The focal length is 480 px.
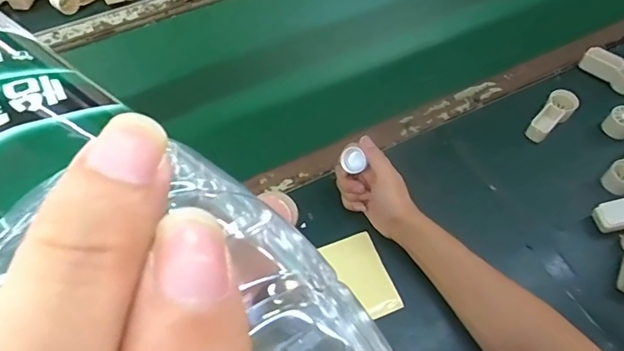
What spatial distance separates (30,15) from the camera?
0.904 m

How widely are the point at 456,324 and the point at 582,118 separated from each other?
37.2 cm

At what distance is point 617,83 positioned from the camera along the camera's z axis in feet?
2.446

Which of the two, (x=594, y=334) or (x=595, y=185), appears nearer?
(x=594, y=334)

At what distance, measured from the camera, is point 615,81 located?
746mm

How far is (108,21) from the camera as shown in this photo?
0.871 metres

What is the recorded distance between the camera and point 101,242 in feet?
0.219

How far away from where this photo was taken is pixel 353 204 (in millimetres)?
625

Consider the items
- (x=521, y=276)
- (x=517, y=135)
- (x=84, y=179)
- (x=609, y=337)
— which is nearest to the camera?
(x=84, y=179)

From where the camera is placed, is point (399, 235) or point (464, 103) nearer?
point (399, 235)

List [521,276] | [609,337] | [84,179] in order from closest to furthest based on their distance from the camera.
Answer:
[84,179] < [609,337] < [521,276]

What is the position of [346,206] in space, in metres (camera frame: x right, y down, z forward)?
(0.046, 0.041, 0.632)

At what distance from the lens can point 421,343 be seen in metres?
0.564

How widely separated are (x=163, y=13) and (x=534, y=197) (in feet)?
2.351

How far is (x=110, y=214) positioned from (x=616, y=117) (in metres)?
0.779

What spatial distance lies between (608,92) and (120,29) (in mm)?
839

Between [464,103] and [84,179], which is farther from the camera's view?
[464,103]

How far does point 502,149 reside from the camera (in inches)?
26.72

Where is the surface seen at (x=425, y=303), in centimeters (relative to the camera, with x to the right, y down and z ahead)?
(13.8, 15.5, 58.1)

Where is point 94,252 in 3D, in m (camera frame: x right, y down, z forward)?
(-0.030, 0.011, 0.066)

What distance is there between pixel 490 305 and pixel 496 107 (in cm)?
30.8

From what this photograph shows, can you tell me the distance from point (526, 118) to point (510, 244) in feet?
0.639

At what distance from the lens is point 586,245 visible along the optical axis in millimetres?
618
